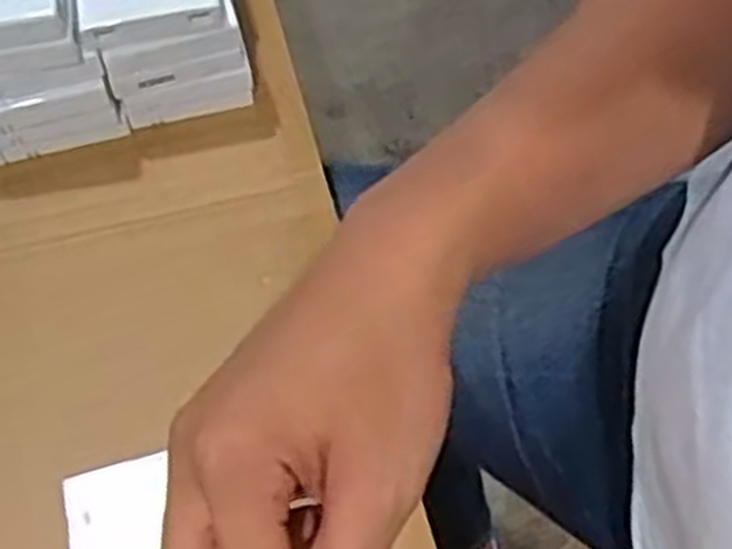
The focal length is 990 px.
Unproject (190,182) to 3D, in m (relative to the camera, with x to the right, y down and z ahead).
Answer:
(-0.116, -0.061, 0.640)

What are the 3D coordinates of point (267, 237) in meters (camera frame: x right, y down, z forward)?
(-0.064, -0.024, 0.624)

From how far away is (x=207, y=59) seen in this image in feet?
2.034

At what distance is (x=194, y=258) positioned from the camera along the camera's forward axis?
2.030 ft

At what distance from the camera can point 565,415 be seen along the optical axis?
1.833 feet

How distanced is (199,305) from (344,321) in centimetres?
30.2

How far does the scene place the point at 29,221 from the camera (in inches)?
24.51

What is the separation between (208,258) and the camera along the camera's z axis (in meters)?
0.619

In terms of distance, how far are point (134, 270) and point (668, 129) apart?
1.146 ft

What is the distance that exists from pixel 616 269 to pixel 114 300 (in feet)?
0.970

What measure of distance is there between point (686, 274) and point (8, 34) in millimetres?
386

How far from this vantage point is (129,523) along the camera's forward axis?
525 mm

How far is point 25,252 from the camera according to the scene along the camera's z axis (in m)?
0.614

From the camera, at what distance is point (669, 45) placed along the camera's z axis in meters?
0.382

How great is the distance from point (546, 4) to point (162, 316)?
1.428 meters

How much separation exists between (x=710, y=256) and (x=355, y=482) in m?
0.171

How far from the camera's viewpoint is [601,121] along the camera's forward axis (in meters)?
0.367

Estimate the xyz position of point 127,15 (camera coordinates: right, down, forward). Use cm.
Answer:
(-14.3, -15.5, 57.1)
